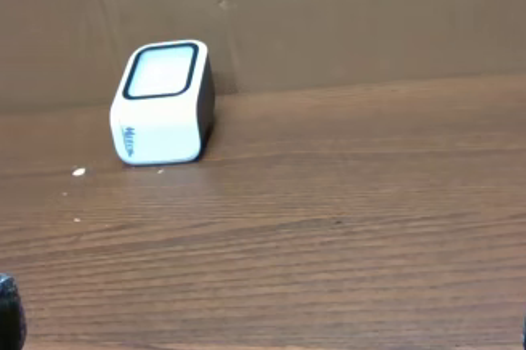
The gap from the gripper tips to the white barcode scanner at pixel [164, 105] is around 42.2cm.
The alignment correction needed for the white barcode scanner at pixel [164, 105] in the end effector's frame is 10.5cm to the left and 13.0cm down.
